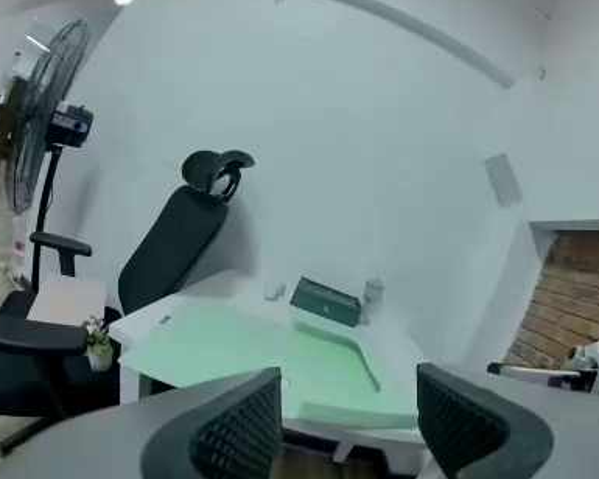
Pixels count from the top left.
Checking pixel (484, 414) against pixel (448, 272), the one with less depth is pixel (484, 414).
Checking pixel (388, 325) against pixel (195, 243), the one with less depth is pixel (195, 243).
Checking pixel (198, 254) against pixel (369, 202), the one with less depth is pixel (198, 254).
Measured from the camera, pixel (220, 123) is 94.1 cm away.
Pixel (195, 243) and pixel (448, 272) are 93.9 cm apart.
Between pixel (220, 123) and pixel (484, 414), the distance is 111.3 cm.
